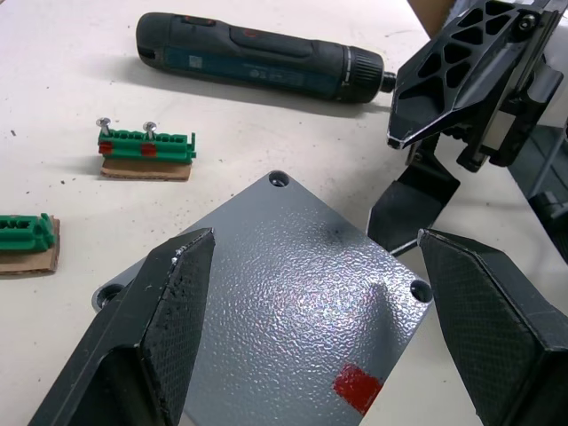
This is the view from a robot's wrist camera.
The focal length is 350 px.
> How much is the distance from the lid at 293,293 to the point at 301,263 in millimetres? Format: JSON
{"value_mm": 11}
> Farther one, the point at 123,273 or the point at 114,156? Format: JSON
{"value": "point at 114,156"}
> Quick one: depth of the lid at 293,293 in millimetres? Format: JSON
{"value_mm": 105}
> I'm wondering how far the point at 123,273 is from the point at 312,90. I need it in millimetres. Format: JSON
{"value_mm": 198}
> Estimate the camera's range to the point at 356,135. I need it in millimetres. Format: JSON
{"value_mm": 253}
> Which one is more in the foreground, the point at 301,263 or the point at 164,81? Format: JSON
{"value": "point at 301,263"}
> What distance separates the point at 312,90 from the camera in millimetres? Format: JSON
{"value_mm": 255}
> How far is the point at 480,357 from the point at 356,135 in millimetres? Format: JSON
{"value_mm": 203}
